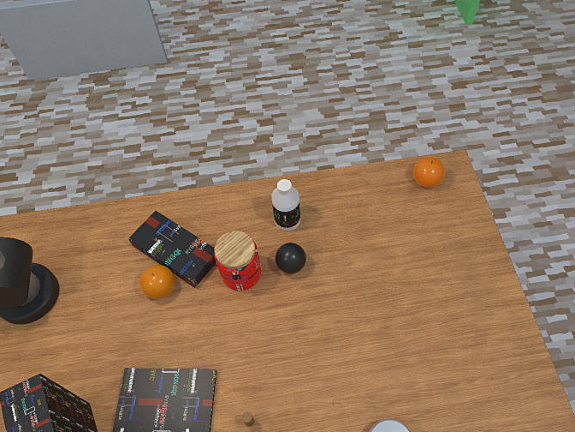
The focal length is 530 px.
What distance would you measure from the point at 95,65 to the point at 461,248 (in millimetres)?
1898

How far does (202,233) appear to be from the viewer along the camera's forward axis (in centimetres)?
121.2

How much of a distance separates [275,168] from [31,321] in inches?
45.67

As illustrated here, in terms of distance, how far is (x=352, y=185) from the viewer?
1.261m

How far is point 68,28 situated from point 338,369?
1.882 metres

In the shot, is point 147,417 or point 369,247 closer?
point 147,417

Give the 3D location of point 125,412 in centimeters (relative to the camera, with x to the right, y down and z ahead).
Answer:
(-30.3, 36.9, 99.9)

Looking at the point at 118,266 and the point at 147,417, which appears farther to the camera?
the point at 118,266

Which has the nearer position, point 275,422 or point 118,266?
point 275,422

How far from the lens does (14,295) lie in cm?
102.6

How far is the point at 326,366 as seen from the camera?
1.039 m

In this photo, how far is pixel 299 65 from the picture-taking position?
7.806 feet

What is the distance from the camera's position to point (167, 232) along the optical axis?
46.37 inches

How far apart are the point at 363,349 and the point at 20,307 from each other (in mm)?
706

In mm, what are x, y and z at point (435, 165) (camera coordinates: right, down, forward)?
(339, -115, 1199)

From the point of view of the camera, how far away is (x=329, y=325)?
1.082 metres

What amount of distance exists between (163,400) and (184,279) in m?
0.252

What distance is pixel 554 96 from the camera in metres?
2.211

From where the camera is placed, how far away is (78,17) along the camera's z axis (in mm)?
2172

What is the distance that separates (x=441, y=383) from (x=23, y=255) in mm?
853

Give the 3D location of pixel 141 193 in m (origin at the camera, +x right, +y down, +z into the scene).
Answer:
(-0.561, -0.087, 2.052)
